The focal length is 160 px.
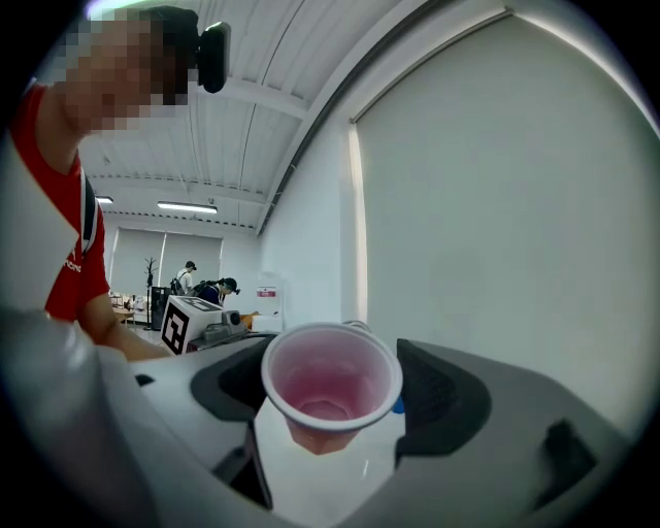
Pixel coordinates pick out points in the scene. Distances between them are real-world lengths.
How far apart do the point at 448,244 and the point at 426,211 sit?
0.580 ft

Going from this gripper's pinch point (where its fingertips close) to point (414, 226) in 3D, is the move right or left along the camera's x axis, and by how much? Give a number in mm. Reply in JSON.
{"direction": "right", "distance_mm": 380}

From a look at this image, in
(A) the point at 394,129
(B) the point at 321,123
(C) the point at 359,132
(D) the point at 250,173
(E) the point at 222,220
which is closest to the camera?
(A) the point at 394,129

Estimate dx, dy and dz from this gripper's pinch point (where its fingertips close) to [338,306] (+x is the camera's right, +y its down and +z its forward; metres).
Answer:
(0.049, 0.169, 0.685)

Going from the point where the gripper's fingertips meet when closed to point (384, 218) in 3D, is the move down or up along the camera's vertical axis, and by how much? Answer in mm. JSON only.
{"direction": "up", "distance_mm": 301}

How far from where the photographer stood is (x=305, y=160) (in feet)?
5.02

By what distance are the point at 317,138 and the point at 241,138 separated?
0.99m

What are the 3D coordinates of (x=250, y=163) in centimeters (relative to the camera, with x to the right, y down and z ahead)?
(-116.2, -145.4, 186.7)

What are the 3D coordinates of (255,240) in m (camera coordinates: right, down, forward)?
(-2.150, -0.668, 4.156)

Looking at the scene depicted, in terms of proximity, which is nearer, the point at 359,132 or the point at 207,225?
the point at 359,132

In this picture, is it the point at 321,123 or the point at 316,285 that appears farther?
the point at 321,123

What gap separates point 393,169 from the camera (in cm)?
74.9

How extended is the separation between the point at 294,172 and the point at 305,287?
1.57 meters

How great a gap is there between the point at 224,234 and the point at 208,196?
1774 millimetres

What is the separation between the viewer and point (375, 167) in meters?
0.86

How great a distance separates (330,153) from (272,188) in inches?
59.66

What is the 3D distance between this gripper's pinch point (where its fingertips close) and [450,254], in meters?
0.60

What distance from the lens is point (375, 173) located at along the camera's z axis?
0.86 metres

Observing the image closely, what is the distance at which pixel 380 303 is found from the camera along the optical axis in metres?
0.76

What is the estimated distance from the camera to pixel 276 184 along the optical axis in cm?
212.0

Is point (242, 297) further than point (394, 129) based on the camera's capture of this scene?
Yes

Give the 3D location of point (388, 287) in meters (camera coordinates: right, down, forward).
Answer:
(0.281, 0.113, 0.730)

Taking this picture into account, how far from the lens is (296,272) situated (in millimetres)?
1378

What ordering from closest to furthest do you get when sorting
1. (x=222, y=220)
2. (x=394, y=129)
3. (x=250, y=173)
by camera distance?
(x=394, y=129), (x=250, y=173), (x=222, y=220)

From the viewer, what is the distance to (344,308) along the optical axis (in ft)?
2.57

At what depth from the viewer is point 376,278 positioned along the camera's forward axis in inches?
31.43

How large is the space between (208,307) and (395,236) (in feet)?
2.48
